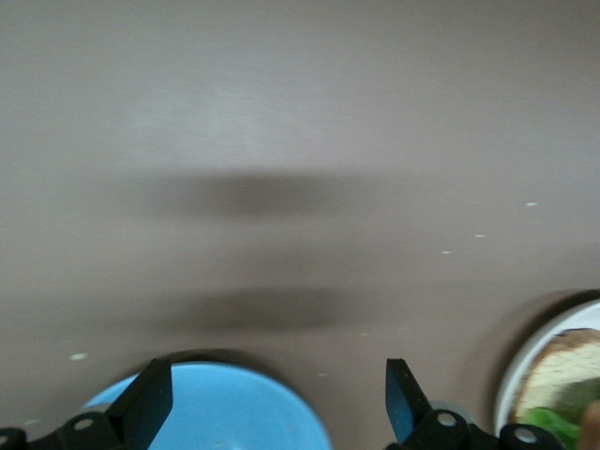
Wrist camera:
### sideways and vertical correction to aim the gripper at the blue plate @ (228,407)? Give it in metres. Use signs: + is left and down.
[0.046, 0.081]

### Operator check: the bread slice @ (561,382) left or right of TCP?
right

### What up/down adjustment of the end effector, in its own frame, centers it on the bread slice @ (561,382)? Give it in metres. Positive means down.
0.071

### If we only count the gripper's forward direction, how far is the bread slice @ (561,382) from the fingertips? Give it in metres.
0.119

